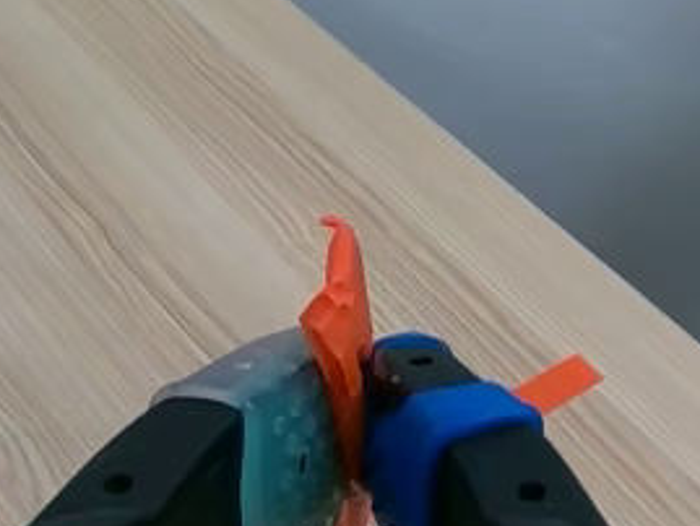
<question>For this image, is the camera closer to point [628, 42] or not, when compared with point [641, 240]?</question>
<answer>yep</answer>
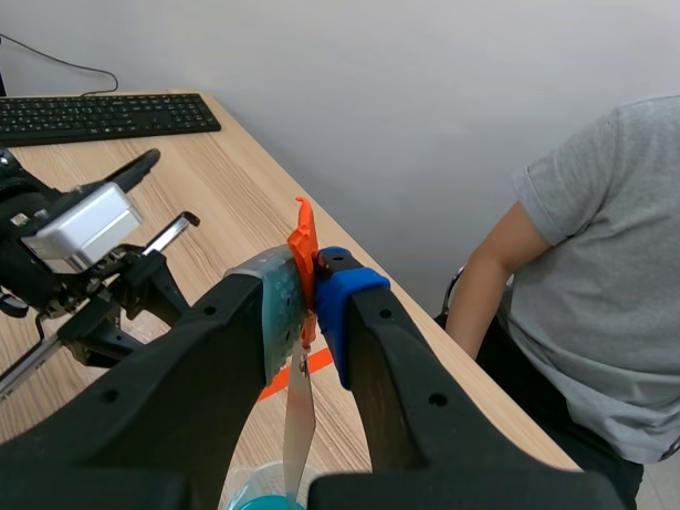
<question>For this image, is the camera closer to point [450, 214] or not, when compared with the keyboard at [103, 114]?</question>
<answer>nope</answer>
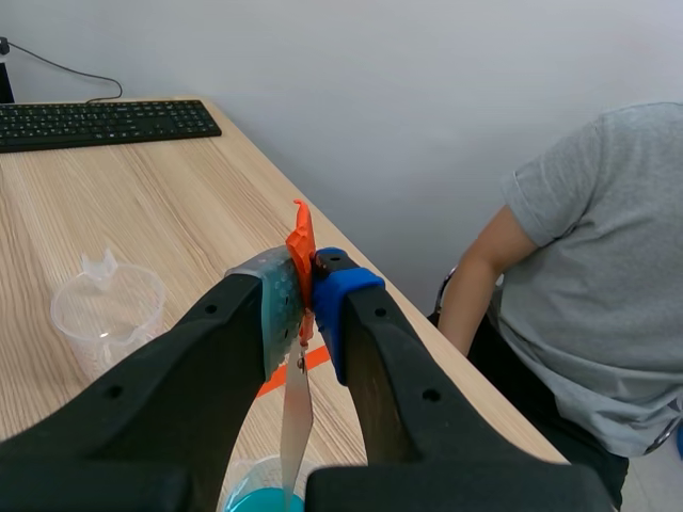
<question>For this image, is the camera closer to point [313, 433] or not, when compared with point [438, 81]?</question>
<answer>yep</answer>
